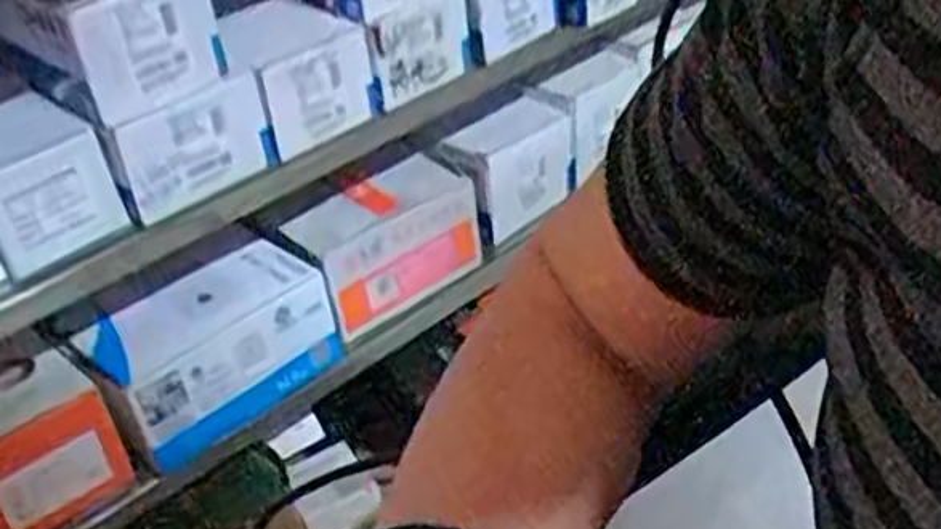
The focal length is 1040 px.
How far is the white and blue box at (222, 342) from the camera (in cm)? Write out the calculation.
Edges: (127, 401), (324, 278)
Real size: about 19.9 cm
Apparent size = sqrt((324 - 127)^2 + (401 - 278)^2) = 232 px
Distance from the camera = focal length * real size / apparent size = 1040 * 19.9 / 232 = 89.2 cm
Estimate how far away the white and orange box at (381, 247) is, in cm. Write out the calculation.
Edges: (324, 274), (474, 190)
Real size: about 16.4 cm
Apparent size = sqrt((474 - 324)^2 + (274 - 190)^2) = 172 px
Distance from the camera = focal length * real size / apparent size = 1040 * 16.4 / 172 = 99.2 cm
